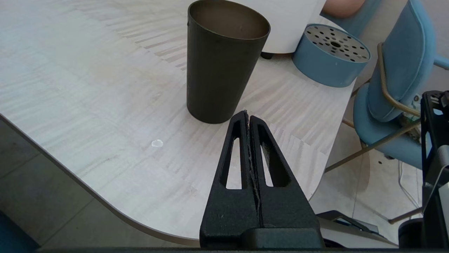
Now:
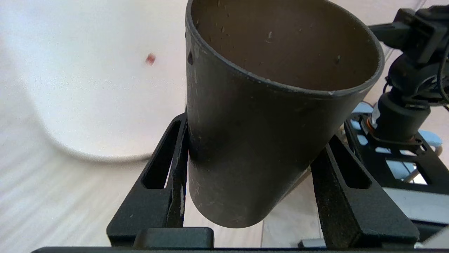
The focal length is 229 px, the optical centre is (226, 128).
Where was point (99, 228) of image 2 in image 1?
hidden
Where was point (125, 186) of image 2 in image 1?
hidden
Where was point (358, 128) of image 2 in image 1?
[436, 102]
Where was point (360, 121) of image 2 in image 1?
[440, 97]
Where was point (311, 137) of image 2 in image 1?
on the gripper
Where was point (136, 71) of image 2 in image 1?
out of view
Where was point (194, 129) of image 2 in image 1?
on the gripper
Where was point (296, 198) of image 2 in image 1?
[338, 179]
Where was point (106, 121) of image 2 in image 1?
hidden
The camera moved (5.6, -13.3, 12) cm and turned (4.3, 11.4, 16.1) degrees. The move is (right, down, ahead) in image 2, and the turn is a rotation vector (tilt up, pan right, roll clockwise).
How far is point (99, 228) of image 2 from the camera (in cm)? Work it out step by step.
Same point in image 1: hidden, so can't triangulate
Estimated depth: about 22.7 cm
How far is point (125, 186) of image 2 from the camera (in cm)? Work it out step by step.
Same point in image 1: hidden, so can't triangulate
Estimated depth: about 26.4 cm
